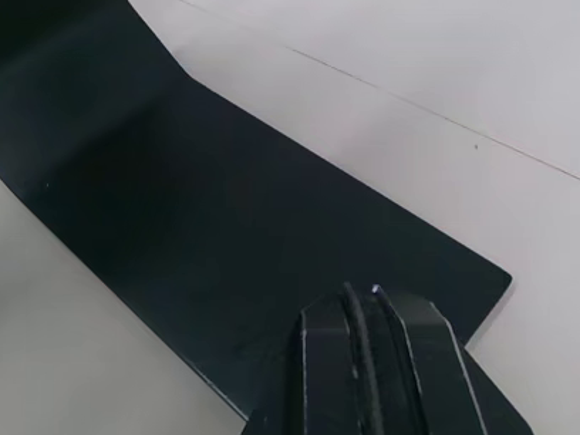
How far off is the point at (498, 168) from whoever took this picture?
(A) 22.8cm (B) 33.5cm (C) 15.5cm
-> (C) 15.5cm
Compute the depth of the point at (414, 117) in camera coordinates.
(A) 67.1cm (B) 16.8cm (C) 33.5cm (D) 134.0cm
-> (B) 16.8cm
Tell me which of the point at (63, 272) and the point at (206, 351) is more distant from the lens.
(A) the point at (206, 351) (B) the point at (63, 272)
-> (B) the point at (63, 272)
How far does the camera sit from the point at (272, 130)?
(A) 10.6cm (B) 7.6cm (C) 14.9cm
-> (C) 14.9cm
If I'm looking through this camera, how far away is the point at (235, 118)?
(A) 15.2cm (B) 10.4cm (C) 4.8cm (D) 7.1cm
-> (A) 15.2cm
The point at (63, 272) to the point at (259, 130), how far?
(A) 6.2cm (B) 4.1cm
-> (A) 6.2cm
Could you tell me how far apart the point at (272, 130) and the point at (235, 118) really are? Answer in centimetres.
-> 1.1cm
